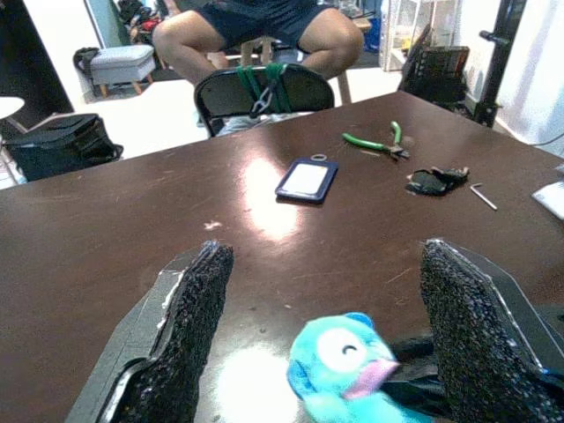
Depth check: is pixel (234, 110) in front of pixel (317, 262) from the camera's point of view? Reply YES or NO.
NO.
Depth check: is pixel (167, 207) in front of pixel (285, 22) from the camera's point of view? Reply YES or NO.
YES.
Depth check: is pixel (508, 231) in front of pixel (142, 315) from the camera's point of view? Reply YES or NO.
NO.
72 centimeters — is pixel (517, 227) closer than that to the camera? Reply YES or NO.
YES.
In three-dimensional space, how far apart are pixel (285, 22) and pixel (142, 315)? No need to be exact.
Looks like 132 centimeters.
